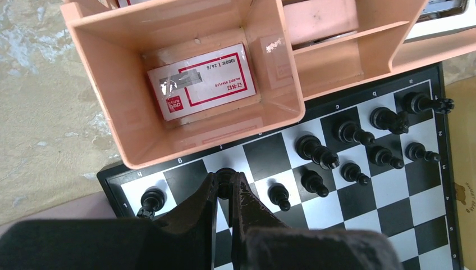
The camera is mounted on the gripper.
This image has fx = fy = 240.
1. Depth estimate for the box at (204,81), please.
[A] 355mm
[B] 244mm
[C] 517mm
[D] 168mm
[D] 168mm
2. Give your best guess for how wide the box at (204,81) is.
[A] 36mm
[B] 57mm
[A] 36mm
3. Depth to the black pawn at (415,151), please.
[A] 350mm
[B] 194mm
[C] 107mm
[B] 194mm
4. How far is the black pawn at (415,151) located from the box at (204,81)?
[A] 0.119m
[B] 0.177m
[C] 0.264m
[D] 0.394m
[B] 0.177m
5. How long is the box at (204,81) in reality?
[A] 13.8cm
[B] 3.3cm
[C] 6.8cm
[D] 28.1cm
[C] 6.8cm
